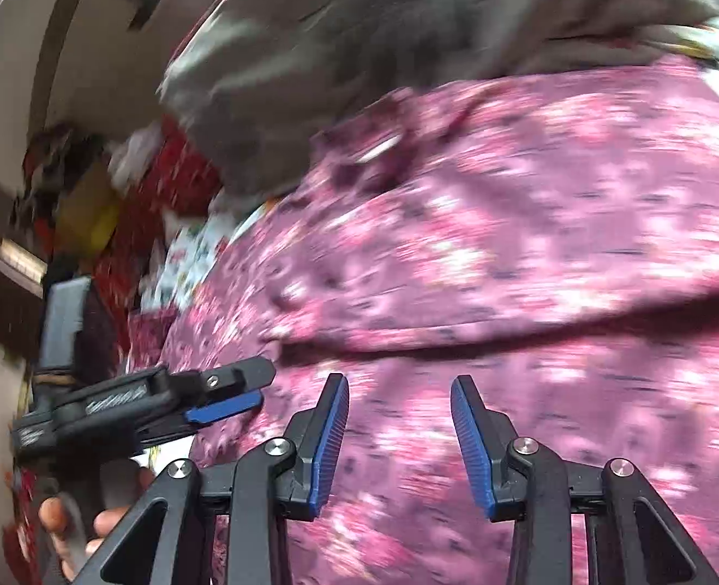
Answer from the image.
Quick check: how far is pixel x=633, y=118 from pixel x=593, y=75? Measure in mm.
47 mm
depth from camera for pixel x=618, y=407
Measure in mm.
104 mm
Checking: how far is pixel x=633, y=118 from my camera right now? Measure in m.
0.13 m
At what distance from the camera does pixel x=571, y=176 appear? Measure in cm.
14 cm
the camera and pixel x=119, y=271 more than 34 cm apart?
yes
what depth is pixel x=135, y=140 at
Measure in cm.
58 cm
